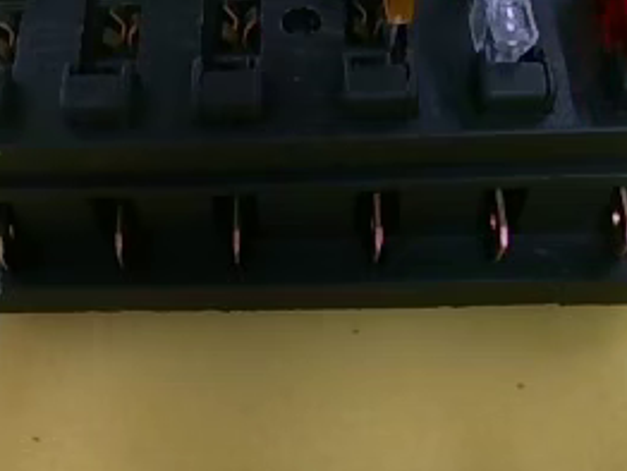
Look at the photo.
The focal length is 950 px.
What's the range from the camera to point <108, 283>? About 11.9 cm
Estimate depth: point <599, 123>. About 10.7 cm
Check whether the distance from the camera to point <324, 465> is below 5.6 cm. No
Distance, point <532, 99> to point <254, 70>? About 3.1 cm
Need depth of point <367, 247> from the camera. About 12.0 cm
